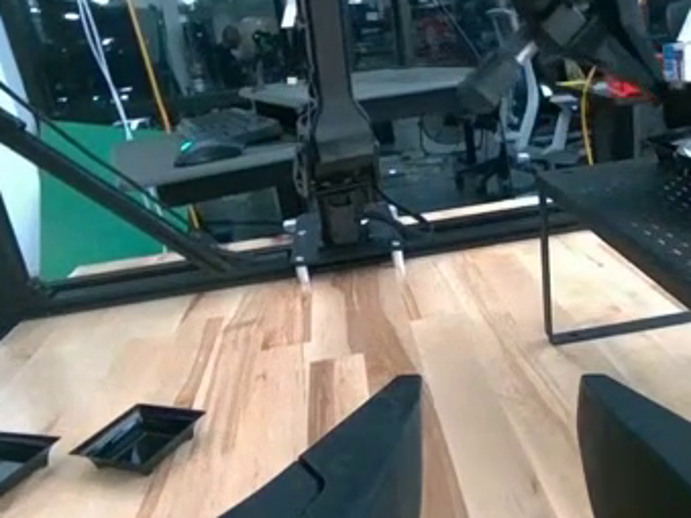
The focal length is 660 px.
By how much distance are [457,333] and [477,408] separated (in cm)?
12.3

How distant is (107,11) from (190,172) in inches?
91.22

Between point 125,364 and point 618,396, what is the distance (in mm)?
575

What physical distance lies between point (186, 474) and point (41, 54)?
3101mm

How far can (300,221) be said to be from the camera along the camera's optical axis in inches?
33.73

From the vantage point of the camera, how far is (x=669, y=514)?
66mm

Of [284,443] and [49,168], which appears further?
[49,168]

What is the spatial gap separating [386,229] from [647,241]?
1.591ft

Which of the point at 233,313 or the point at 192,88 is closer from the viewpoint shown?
the point at 233,313

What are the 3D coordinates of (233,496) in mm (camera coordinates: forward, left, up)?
(396, 64, -140)

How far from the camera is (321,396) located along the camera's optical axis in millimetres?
492

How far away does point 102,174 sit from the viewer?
29.86 inches

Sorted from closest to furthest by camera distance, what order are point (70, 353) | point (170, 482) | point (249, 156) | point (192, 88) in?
point (170, 482), point (70, 353), point (249, 156), point (192, 88)

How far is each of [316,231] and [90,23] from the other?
2681mm

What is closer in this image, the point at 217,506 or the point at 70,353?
the point at 217,506

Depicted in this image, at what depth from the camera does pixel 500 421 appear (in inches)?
16.44

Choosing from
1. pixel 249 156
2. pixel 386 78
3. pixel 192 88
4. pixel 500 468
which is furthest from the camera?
pixel 192 88

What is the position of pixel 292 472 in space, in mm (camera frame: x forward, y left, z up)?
(73, 6, -23)

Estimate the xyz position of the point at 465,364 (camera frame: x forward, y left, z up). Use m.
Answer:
(0.499, -0.094, -0.081)

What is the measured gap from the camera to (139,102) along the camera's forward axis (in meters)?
3.278

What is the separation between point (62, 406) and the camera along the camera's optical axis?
55.4 cm

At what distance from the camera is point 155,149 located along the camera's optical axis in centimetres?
134.4

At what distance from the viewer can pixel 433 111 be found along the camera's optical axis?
1344mm
